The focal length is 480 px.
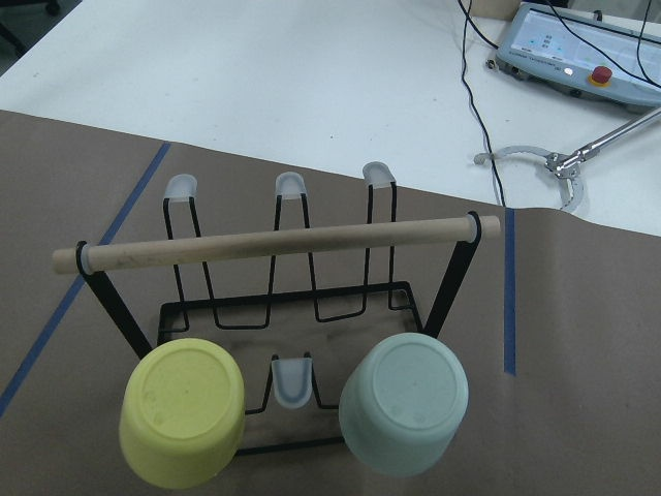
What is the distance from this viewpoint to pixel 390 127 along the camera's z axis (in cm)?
76.5

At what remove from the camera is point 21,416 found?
1.248ft

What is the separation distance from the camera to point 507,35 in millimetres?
880

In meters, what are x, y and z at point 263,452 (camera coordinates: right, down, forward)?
(-0.052, 0.155, 0.369)

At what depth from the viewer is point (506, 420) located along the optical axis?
0.40m

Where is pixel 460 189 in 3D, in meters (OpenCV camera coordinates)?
(0.186, -0.088, 0.692)

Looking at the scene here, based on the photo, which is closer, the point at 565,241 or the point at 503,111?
the point at 565,241

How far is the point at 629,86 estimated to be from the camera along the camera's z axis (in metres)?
0.80

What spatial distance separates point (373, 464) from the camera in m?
0.28

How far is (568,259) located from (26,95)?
2.712ft

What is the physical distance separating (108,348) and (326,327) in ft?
0.62

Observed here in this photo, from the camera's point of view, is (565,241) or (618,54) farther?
(618,54)

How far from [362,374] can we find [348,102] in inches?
24.54

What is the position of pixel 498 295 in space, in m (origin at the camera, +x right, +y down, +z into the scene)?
(0.162, 0.043, 0.466)

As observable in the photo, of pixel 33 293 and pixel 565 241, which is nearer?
pixel 33 293

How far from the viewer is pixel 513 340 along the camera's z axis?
0.44 meters

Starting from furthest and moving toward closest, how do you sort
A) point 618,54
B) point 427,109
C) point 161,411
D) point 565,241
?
point 618,54 → point 427,109 → point 565,241 → point 161,411

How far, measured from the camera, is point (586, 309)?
18.11 inches

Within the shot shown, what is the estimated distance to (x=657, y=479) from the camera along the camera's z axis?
372mm

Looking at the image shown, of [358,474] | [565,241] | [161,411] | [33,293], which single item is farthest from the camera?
[565,241]

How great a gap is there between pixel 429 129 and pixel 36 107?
0.62 m

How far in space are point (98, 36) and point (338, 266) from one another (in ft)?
2.35

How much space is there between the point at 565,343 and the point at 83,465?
416 millimetres
